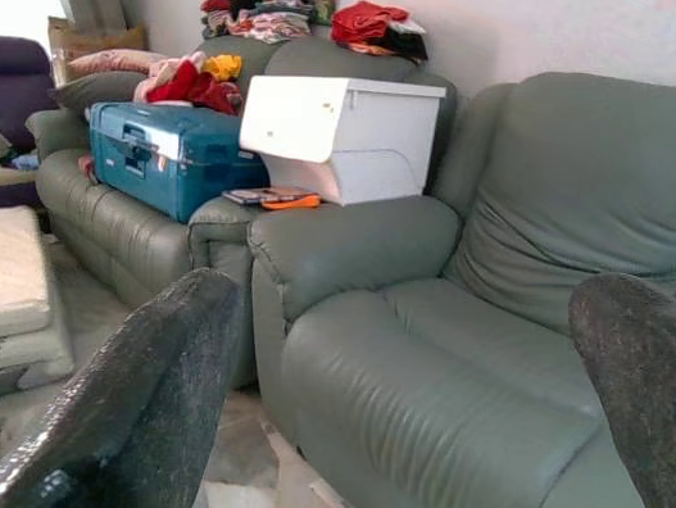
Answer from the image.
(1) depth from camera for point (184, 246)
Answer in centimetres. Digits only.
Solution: 132.3
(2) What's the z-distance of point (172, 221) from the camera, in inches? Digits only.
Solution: 55.8
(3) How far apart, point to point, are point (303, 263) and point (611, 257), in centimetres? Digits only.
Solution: 64.4
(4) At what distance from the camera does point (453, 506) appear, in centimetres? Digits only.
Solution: 79.3
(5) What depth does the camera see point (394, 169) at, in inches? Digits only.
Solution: 51.6
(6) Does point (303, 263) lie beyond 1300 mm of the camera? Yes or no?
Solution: No
